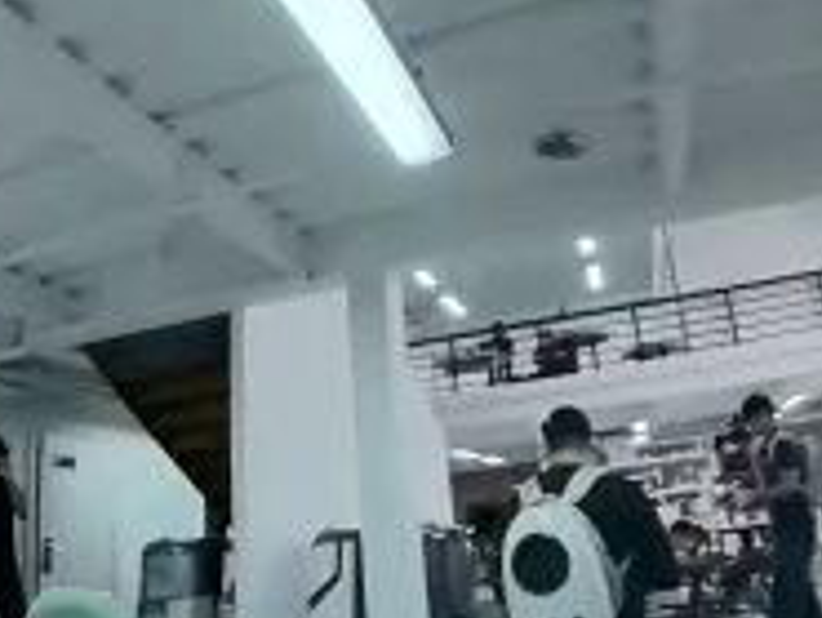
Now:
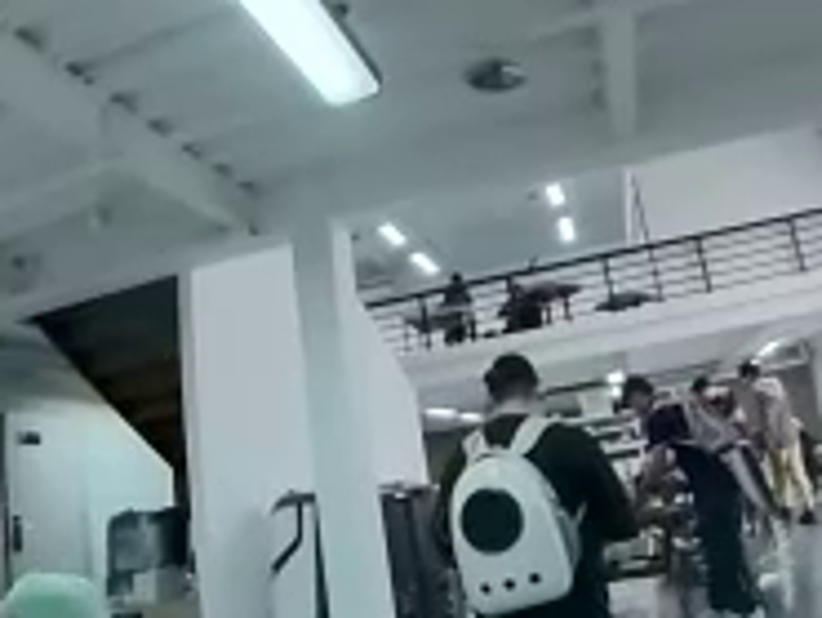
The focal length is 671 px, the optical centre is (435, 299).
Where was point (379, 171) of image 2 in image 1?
[437, 223]
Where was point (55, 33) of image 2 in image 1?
[143, 81]
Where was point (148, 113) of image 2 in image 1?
[222, 160]
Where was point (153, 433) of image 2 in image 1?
[189, 462]
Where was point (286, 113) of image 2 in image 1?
[355, 166]
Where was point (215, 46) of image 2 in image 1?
[293, 101]
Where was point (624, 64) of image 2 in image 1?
[677, 131]
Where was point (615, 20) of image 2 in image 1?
[672, 91]
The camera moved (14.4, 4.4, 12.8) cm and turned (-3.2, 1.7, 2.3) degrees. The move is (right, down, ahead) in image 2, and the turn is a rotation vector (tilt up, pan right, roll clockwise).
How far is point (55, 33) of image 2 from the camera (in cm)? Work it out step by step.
Same point in image 1: (143, 81)
Lens distortion: too large to triangulate
Depth ≈ 199.7 cm
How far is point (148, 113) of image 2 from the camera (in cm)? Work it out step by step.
Same point in image 1: (222, 160)
Lens distortion: too large to triangulate
Depth ≈ 254.9 cm
